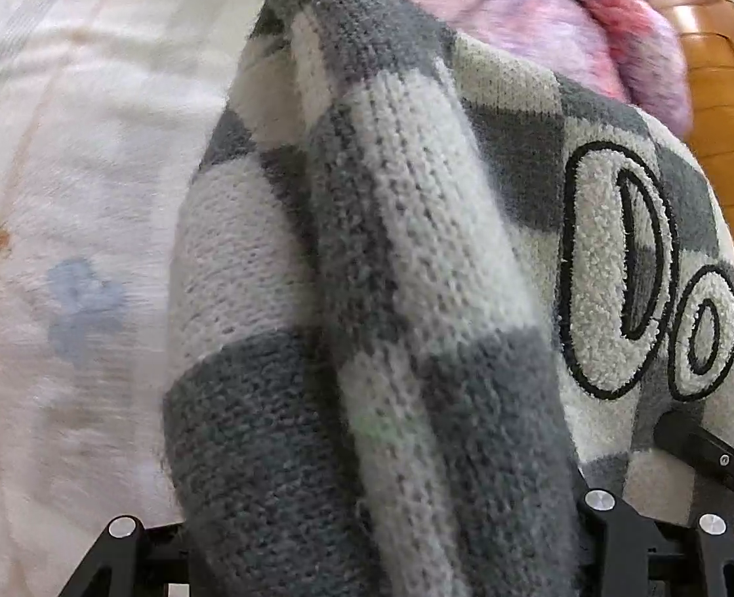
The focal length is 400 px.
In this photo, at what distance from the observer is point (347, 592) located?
2.29 inches

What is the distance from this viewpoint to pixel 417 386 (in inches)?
2.56

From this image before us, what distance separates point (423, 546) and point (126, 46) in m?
0.493

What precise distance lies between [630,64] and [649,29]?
0.094 metres

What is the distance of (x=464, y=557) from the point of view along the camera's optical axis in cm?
5.7

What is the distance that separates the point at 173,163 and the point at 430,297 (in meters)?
0.350

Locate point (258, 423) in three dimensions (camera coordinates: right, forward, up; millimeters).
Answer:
(-20, 68, -22)

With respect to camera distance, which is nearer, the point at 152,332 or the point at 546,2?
the point at 152,332

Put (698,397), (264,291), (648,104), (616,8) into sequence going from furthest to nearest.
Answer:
(648,104)
(616,8)
(698,397)
(264,291)

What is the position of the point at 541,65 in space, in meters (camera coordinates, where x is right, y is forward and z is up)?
(0.268, 0.531, 0.386)

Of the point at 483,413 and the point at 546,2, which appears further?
the point at 546,2

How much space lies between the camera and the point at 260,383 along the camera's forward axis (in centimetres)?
7.1

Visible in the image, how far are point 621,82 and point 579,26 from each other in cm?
16.2

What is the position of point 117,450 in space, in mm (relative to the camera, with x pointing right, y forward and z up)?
(-214, 274, -121)

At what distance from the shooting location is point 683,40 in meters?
0.890

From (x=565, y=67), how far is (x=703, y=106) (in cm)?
85.6

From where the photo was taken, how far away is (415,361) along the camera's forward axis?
6.6 centimetres

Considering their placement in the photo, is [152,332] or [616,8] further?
[616,8]

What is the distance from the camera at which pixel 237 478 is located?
0.209 ft

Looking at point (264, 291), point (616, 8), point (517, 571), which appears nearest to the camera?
point (517, 571)

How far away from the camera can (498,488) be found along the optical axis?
59 millimetres

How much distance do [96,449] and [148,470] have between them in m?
0.050

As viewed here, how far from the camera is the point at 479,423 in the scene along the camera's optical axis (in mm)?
61
